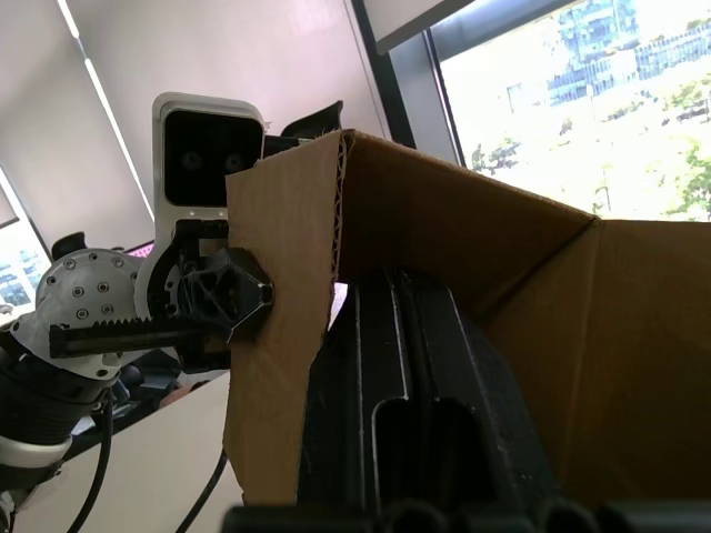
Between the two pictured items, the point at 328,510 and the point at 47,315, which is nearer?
the point at 328,510

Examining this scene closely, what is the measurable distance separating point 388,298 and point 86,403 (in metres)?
0.24

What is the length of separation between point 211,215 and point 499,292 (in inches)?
5.25

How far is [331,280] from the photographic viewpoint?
7.3 cm

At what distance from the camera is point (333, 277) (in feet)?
0.24

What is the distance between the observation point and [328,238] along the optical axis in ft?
0.24

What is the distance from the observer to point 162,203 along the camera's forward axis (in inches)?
7.31

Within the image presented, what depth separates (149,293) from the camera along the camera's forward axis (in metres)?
0.19

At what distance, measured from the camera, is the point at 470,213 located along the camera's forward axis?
0.09 meters

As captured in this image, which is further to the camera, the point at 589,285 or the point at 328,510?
the point at 589,285

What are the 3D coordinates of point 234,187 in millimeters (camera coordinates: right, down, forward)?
(-43, -29, 152)

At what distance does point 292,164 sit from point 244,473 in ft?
0.31

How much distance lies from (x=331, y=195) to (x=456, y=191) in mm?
27

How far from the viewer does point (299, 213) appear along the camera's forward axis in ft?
0.29

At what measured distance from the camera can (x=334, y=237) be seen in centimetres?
7.2

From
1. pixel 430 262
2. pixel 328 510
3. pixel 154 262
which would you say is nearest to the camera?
pixel 328 510

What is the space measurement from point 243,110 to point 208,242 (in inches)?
2.39

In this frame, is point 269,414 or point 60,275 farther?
point 60,275

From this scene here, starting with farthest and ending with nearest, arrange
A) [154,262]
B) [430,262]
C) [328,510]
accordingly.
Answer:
[154,262], [430,262], [328,510]

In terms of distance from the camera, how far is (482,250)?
0.10m

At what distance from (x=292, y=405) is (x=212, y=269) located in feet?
0.19

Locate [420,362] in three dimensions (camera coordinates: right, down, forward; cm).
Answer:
(0.9, 1.4, 6.4)

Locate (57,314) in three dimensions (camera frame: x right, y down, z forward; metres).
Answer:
(-0.149, 0.022, 0.214)
